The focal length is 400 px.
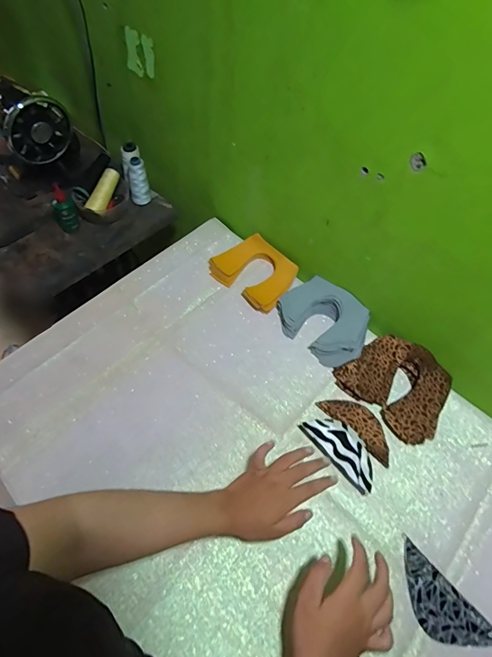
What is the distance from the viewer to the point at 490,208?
47.1cm

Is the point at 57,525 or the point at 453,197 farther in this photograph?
the point at 453,197

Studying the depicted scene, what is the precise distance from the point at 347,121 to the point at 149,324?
0.47 meters

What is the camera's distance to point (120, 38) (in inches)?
28.96

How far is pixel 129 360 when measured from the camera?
0.70m

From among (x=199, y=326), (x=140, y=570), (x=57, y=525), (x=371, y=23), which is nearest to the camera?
(x=57, y=525)

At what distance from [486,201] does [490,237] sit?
0.159 ft

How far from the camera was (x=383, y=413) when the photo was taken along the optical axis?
2.224ft

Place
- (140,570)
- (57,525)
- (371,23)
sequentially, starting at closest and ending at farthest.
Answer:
(57,525), (371,23), (140,570)

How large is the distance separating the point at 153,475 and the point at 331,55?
618 mm

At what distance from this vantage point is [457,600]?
0.56 m

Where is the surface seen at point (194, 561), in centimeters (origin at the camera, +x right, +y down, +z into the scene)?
(-6.9, 30.0, 55.2)

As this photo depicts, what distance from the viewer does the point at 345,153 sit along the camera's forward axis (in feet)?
1.81

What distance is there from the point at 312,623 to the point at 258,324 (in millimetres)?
436

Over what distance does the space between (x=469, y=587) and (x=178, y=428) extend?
43.6cm

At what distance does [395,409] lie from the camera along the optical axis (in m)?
0.66

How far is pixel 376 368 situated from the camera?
696 millimetres

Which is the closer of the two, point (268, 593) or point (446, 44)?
point (446, 44)

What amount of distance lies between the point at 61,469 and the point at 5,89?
28.72 inches

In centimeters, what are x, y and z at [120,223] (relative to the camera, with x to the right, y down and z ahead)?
(-28.7, -24.0, 86.4)

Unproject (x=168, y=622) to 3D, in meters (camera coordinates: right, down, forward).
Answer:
(-0.097, 0.353, 0.521)

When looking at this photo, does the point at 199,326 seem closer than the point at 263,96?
No

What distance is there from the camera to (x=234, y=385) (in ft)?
2.27
